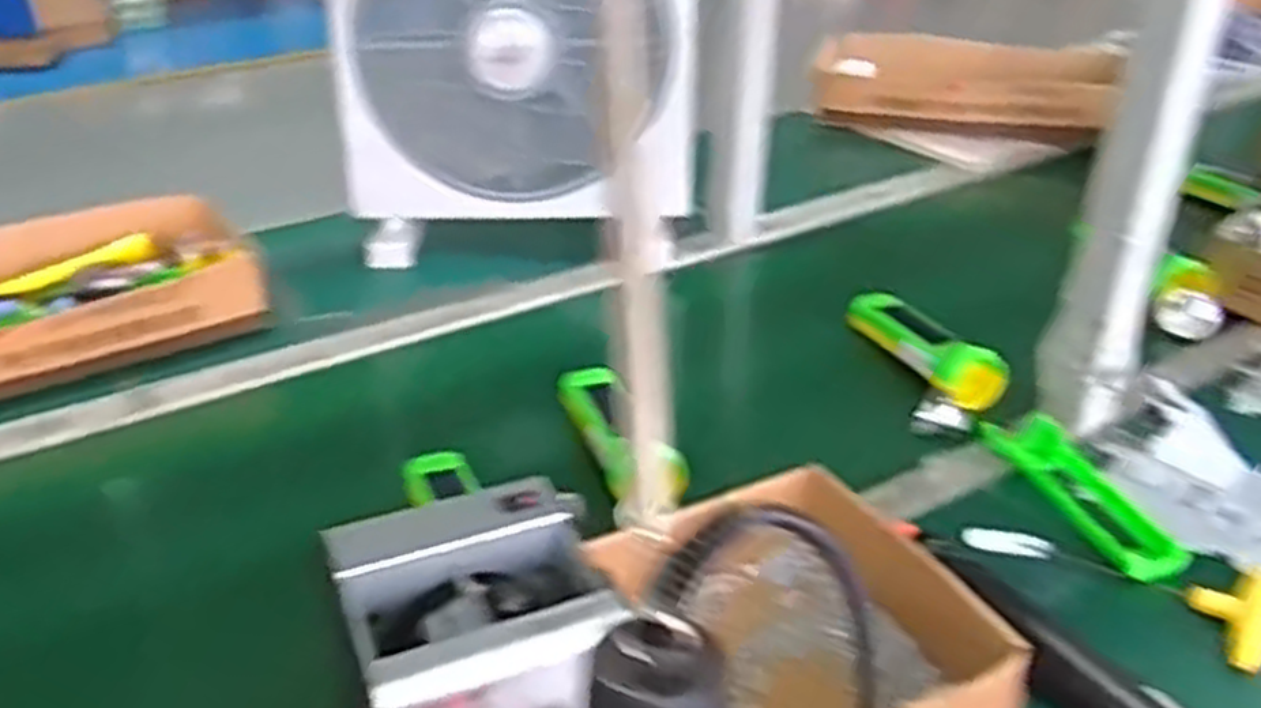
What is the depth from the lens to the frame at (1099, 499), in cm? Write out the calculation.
Opposite edges: (993, 423), (1163, 584)
True size parallel to the image plane ~ 17.1 cm
Apparent size = sqrt((1163 - 993)**2 + (584 - 423)**2) = 234 px
Focal length ~ 1060 px
Distance from the camera = focal length * true size / apparent size = 1060 * 17.1 / 234 = 77.5 cm
